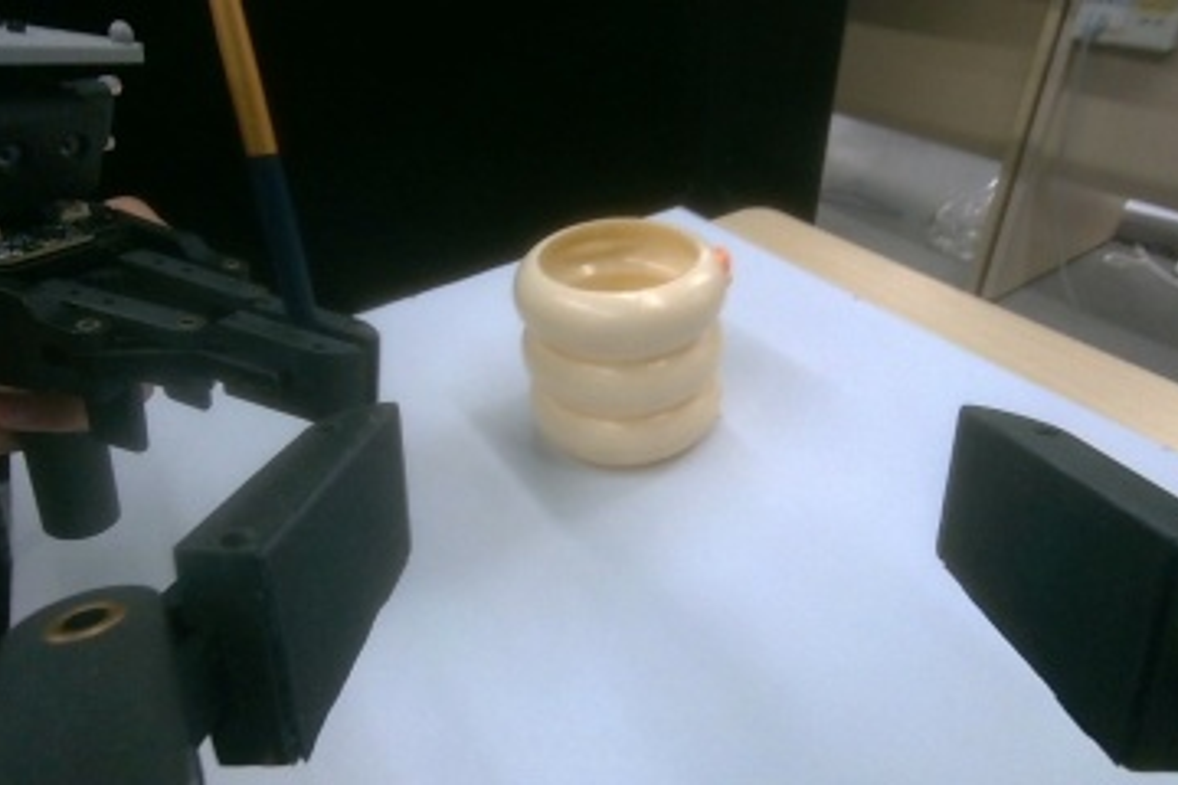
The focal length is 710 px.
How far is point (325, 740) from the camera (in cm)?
25.6
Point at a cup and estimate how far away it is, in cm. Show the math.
Position in the image: (620, 413)
Endpoints: (623, 220), (623, 466)
Size in pixels = 466 − 220 = 246 px
Real size ≈ 12.8 cm
Distance from the camera = focal length × real size / size in pixels = 710 × 12.8 / 246 = 36.9 cm
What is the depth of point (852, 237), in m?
1.99
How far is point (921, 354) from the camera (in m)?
0.43
